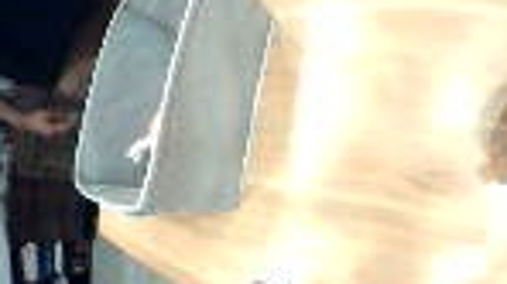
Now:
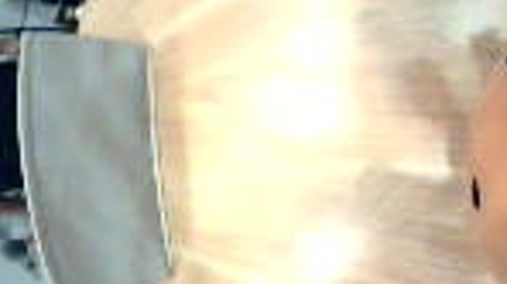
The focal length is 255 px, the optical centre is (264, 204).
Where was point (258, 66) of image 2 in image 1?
[383, 51]
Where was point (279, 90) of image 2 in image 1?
[397, 67]
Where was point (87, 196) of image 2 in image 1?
[211, 95]
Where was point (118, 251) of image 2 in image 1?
[213, 157]
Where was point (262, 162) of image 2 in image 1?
[376, 106]
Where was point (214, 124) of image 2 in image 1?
[336, 78]
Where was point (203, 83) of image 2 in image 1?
[331, 51]
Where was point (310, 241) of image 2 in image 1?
[406, 159]
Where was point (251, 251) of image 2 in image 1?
[351, 171]
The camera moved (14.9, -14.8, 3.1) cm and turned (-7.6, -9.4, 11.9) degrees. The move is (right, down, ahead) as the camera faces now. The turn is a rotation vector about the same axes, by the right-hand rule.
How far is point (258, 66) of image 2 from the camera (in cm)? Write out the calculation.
Same point in image 1: (383, 51)
Lens distortion: too large to triangulate
Estimated depth ≈ 18.9 cm
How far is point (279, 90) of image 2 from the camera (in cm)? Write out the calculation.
Same point in image 1: (397, 67)
Lens distortion: too large to triangulate
Estimated depth ≈ 18.3 cm
